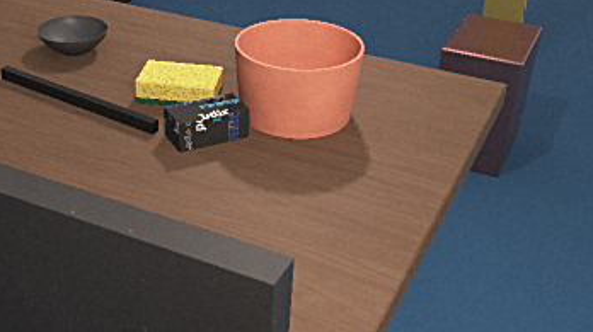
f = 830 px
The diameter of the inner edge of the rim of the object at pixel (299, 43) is 128 millimeters.
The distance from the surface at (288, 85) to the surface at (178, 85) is 139 millimeters.
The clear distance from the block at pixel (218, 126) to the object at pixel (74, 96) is 10 millimeters.
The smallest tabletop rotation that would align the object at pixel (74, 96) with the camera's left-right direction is 30 degrees.
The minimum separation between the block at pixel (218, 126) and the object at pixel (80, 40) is 202 millimeters.
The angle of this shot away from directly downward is 59 degrees.
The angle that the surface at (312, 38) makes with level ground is 86 degrees.
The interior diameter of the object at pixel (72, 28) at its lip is 85 millimeters.
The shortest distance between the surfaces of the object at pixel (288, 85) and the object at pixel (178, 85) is 24 millimeters.
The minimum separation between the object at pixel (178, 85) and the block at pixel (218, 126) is 29 millimeters.
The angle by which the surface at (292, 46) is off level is 85 degrees.
